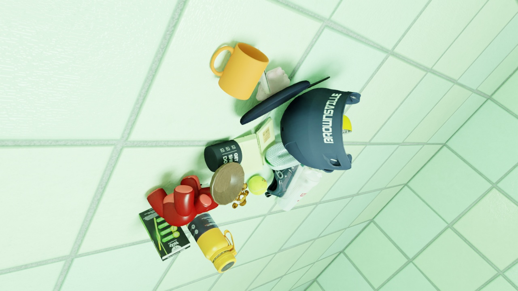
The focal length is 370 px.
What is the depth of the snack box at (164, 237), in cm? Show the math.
Edges: (150, 208), (175, 254)
True size across the view ≈ 14.2 cm
Size in pixels = √((175 − 150)² + (254 − 208)²) = 52 px
Depth = focal length × true size ÷ size in pixels = 370 × 14.2 ÷ 52 = 101.0 cm
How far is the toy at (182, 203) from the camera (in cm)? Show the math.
Edges: (157, 213), (209, 187)
True size across the view ≈ 15.9 cm
Size in pixels = √((209 − 157)² + (213 − 187)²) = 58 px
Depth = focal length × true size ÷ size in pixels = 370 × 15.9 ÷ 58 = 101.4 cm
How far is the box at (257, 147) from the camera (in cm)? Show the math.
Edges: (270, 117), (247, 176)
True size across the view ≈ 19.0 cm
Size in pixels = √((270 − 247)² + (176 − 117)²) = 63 px
Depth = focal length × true size ÷ size in pixels = 370 × 19.0 ÷ 63 = 111.6 cm
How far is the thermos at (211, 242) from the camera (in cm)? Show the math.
Edges: (198, 215), (231, 267)
True size across the view ≈ 18.0 cm
Size in pixels = √((231 − 198)² + (267 − 215)²) = 62 px
Depth = focal length × true size ÷ size in pixels = 370 × 18.0 ÷ 62 = 107.4 cm
